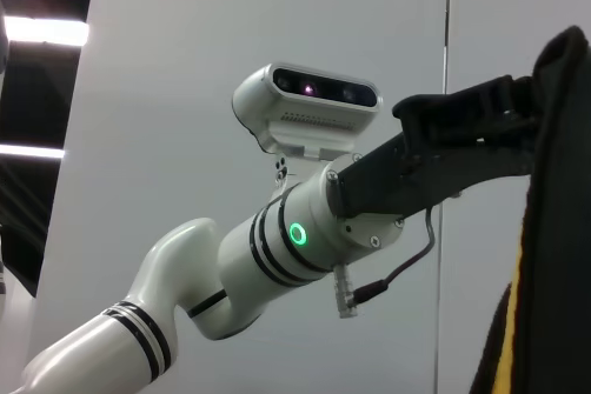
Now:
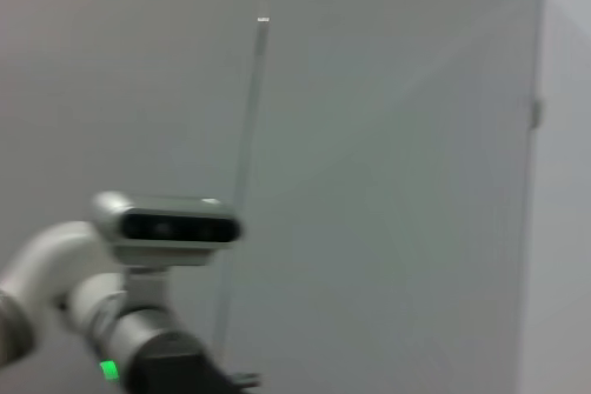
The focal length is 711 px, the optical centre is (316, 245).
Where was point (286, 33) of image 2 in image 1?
[475, 18]
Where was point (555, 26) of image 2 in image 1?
out of view
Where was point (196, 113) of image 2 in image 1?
[390, 120]
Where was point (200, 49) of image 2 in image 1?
[386, 55]
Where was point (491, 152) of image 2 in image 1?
out of view
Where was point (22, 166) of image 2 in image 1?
[229, 204]
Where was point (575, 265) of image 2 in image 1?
out of view
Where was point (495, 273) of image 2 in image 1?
out of view
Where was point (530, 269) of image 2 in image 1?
out of view
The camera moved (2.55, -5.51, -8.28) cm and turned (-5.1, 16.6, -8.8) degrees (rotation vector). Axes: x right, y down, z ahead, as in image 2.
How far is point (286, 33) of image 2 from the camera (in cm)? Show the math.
In image 1: (475, 18)
Lens distortion: small
Without the rotation = (475, 18) rotated by (5.1, -16.6, 8.8) degrees = (306, -35)
Shift in y = -35 - 33 = -68 px
Pixels from centre = -35 - 245 = -280 px
Depth = (focal length · move down - pixels from centre · move ahead) / shift = (711 · (-5.51) - (-280) · (-8.28)) / (-68) = (-3917.61 - 2318.4) / (-68) = -6236.01 / (-68) = 91.7 cm
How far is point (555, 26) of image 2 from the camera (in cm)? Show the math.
In image 1: out of view, so can't triangulate
Depth by eye ≈ 107.2 cm
